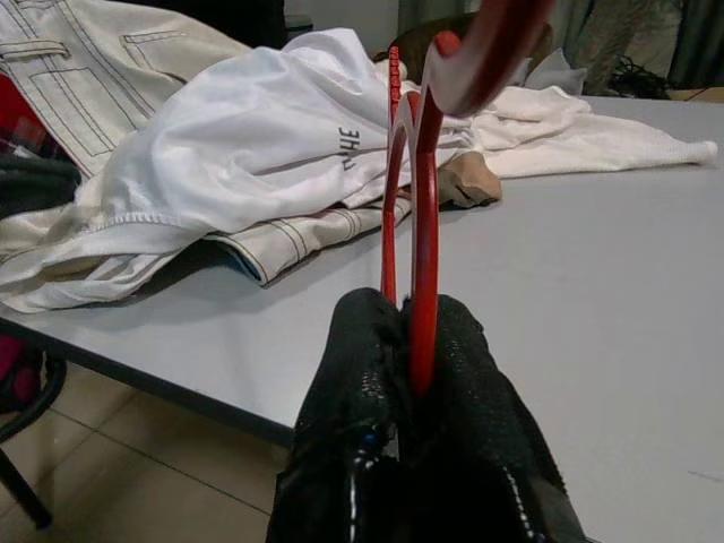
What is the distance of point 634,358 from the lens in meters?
0.226

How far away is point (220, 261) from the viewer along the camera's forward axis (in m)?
0.310

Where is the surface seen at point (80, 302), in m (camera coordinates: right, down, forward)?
(-0.168, 0.021, 0.270)

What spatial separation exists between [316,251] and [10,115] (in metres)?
0.303

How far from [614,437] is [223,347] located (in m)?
0.187

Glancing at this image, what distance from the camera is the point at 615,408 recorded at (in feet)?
0.656

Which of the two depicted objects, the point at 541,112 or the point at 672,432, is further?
the point at 541,112

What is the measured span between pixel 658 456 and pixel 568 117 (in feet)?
1.561

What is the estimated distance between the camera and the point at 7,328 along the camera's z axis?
0.270m

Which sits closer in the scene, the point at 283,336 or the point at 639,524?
the point at 639,524

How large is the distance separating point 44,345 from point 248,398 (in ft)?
0.457

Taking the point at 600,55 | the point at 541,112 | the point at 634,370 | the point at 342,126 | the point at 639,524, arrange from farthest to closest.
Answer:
the point at 600,55, the point at 541,112, the point at 342,126, the point at 634,370, the point at 639,524

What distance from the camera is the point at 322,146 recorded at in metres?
0.309

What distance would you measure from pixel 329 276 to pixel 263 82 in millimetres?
139

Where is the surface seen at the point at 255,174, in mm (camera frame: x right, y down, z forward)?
(-70, -60, 293)

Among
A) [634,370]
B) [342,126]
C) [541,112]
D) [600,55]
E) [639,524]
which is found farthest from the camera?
[600,55]

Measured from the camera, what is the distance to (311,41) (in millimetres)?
367

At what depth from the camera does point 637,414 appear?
197mm

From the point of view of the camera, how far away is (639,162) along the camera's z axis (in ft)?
1.451

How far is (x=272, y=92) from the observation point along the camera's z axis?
30.4cm

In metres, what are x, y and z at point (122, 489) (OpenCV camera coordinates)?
(-0.485, 0.447, 0.913)

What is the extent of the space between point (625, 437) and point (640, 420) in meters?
0.014
